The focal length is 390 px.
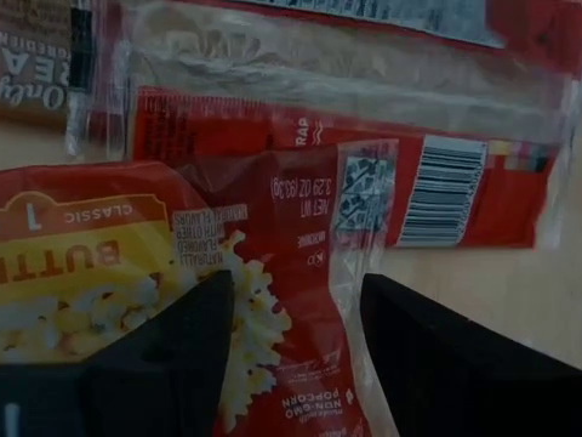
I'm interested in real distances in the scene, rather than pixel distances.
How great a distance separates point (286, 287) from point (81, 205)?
0.180ft

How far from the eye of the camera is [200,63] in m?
0.10

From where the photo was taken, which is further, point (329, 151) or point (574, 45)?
point (574, 45)

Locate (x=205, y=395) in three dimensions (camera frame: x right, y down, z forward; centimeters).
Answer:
(-1.7, 3.6, 7.8)

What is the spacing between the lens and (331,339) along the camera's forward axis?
4.34 inches

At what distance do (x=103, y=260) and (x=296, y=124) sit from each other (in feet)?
0.19

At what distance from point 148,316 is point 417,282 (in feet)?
0.30

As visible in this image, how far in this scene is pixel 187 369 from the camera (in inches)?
2.54

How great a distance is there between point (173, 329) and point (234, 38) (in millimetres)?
73

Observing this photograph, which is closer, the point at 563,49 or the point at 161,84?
the point at 161,84

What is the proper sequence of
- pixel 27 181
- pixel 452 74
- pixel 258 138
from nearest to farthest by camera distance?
pixel 27 181, pixel 258 138, pixel 452 74

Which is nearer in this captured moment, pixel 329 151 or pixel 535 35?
pixel 329 151

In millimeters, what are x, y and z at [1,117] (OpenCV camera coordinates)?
(-72, -25, 93)

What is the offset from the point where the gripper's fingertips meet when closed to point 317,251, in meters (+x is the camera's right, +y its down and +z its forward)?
(0.005, -0.011, 0.000)

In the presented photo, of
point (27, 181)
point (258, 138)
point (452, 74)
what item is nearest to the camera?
point (27, 181)

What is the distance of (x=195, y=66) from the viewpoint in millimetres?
97

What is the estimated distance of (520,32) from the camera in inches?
5.25

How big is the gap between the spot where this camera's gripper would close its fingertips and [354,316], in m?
0.02

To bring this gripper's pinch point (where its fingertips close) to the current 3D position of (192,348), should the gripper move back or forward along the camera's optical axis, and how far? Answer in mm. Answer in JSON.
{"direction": "back", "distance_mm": 43}

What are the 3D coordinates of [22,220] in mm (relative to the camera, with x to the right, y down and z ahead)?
(-57, 0, 79)

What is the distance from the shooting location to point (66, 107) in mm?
93

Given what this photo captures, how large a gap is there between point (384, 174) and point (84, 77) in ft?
0.28

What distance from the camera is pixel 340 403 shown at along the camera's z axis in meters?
0.11

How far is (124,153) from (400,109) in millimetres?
80

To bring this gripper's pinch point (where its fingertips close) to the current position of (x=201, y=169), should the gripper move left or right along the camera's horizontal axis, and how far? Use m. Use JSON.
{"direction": "left", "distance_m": 0.024}

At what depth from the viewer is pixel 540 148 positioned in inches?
5.73

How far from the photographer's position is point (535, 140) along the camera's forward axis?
14.4 cm
